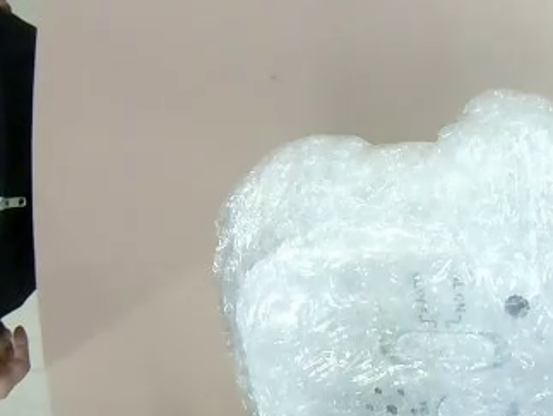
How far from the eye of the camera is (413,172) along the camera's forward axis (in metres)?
0.12

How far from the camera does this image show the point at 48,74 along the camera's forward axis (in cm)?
41.6

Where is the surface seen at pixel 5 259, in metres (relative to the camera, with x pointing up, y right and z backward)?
(-0.039, -0.233, -0.497)

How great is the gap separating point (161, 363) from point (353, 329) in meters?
0.33

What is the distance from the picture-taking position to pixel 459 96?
1.156 feet

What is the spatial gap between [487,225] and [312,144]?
1.67 inches

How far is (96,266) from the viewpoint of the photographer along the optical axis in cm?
42.6

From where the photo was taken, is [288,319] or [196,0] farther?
[196,0]

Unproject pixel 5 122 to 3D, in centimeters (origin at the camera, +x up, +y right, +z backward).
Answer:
(7.4, -22.7, -48.1)

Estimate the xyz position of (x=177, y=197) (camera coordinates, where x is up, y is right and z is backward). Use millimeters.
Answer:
(7, -65, -404)

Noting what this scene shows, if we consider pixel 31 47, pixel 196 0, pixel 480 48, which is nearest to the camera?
pixel 480 48

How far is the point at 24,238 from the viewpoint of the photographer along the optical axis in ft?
1.69

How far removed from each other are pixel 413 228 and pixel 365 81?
0.27 m

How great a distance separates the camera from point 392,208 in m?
0.11

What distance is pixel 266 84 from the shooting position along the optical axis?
0.38 m

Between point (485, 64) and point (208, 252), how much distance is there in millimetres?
211

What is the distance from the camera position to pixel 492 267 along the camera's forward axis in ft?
0.34

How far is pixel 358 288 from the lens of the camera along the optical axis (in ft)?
0.37

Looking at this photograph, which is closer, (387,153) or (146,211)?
(387,153)

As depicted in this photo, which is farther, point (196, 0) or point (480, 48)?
point (196, 0)

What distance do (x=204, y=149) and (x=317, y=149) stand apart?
272 millimetres

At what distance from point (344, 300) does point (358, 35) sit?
277 millimetres

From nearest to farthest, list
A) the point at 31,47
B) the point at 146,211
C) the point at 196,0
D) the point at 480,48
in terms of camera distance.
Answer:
the point at 480,48 → the point at 196,0 → the point at 146,211 → the point at 31,47
